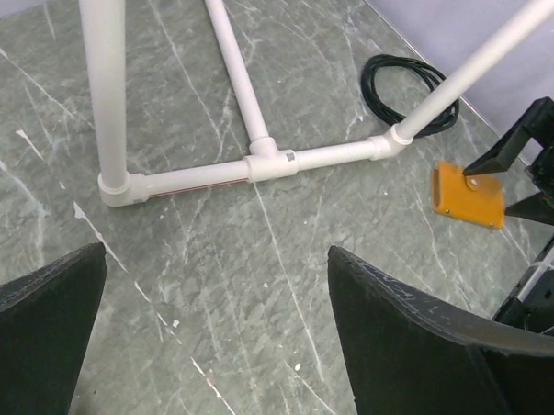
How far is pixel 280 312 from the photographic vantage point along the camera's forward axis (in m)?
0.458

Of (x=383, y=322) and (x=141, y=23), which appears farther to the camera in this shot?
(x=141, y=23)

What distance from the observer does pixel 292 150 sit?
21.50 inches

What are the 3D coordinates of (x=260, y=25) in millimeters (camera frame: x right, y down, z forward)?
(-27, -285, 617)

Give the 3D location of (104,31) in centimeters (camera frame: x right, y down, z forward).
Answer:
(-10.1, -10.4, 22.1)

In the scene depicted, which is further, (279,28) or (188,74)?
(279,28)

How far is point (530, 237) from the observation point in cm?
63.2

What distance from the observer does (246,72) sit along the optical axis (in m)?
0.538

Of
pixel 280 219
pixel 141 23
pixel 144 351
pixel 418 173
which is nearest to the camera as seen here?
pixel 144 351

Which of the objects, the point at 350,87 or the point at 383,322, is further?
the point at 350,87

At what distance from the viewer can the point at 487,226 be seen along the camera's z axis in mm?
607

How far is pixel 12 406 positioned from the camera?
0.262 feet

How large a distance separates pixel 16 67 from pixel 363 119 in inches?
18.88

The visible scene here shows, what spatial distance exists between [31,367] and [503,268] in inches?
24.72

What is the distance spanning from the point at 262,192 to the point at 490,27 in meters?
0.467

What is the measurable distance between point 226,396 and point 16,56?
1.568ft

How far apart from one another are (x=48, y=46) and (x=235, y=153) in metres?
0.282

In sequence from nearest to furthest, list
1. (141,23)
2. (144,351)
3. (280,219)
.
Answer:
1. (144,351)
2. (280,219)
3. (141,23)

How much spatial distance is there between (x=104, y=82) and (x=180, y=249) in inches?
9.06

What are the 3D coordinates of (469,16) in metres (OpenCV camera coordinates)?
(0.308, -0.307, 0.671)

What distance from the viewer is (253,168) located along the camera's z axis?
1.577 feet

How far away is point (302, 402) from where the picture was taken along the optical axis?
42.9cm

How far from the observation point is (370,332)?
106 millimetres
